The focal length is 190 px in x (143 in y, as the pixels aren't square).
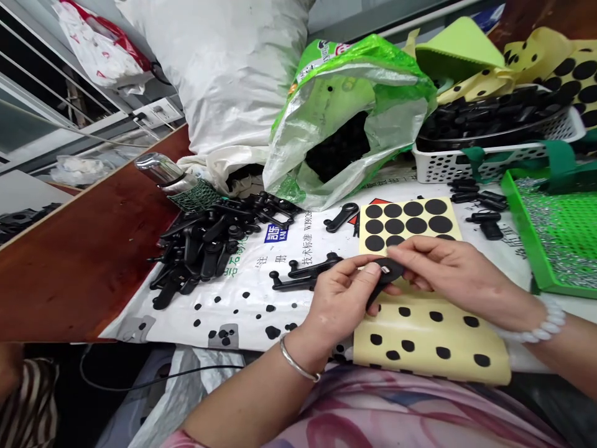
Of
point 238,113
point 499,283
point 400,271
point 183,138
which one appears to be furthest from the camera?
point 183,138

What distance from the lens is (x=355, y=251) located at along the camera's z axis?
12.98 inches

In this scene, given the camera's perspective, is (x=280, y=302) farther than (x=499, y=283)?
Yes

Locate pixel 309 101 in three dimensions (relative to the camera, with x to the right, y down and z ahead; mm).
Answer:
(16, -225, 265)

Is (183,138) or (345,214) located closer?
(345,214)

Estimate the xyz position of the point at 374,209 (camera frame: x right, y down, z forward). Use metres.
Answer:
(0.145, -0.036, 0.365)

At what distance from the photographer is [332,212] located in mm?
411

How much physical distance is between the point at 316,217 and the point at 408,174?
238 mm

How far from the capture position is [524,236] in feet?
0.816

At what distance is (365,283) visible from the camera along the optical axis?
187mm

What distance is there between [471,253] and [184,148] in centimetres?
71.7

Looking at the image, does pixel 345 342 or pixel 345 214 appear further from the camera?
pixel 345 214

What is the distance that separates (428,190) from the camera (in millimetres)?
366

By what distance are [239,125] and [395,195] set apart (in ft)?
1.368

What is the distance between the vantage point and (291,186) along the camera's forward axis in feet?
1.274

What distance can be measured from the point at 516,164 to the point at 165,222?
2.307ft

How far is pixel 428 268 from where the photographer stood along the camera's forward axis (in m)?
0.173

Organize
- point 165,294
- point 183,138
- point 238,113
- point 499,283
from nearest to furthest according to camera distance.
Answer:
point 499,283
point 165,294
point 238,113
point 183,138

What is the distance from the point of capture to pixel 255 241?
42.8 centimetres

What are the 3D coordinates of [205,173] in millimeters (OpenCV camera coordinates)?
(-222, -161, 461)

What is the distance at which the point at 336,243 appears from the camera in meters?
0.351

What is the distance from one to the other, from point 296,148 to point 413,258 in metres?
0.248

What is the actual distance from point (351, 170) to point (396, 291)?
27.4 centimetres
